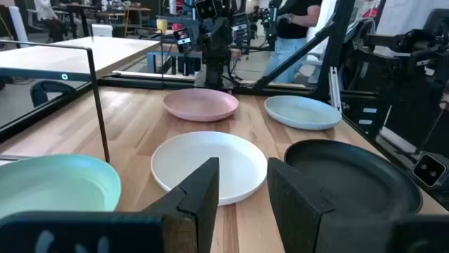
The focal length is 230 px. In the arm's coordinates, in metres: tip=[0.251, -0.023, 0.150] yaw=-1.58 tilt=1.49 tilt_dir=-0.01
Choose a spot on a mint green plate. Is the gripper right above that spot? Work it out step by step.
Mint green plate: pixel (57, 182)
Going straight down, the gripper lands: below the picture
Error right in the picture: about -0.242 m
Error up in the picture: about 0.167 m
Picture right, in the arm's axes = (cos(yaw), sin(yaw)) = (cos(-1.58), sin(-1.58)) = (-0.009, -1.000)
Picture up, in the arm's axes = (-sin(yaw), cos(yaw)) = (1.000, -0.009)
Move = error right * picture right + error up * picture up = -0.242 * (-0.009, -1.000) + 0.167 * (1.000, -0.009) = (0.169, 0.240) m
New position = tip + move = (0.251, -0.023) + (0.169, 0.240) = (0.420, 0.217) m
Length of the move = sqrt(0.169^2 + 0.240^2) = 0.294 m
Lined up (within 0.02 m)? 0.294 >= 0.02, so no
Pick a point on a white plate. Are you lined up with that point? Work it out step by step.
White plate: pixel (183, 153)
Going straight down, the gripper lands: below the picture
Error right in the picture: about -0.078 m
Error up in the picture: about 0.266 m
Picture right, in the arm's axes = (cos(yaw), sin(yaw)) = (cos(-1.58), sin(-1.58)) = (-0.009, -1.000)
Picture up, in the arm's axes = (-sin(yaw), cos(yaw)) = (1.000, -0.009)
Move = error right * picture right + error up * picture up = -0.078 * (-0.009, -1.000) + 0.266 * (1.000, -0.009) = (0.267, 0.076) m
New position = tip + move = (0.251, -0.023) + (0.267, 0.076) = (0.518, 0.053) m
Length of the move = sqrt(0.267^2 + 0.076^2) = 0.278 m
Lined up (within 0.02 m)? 0.278 >= 0.02, so no
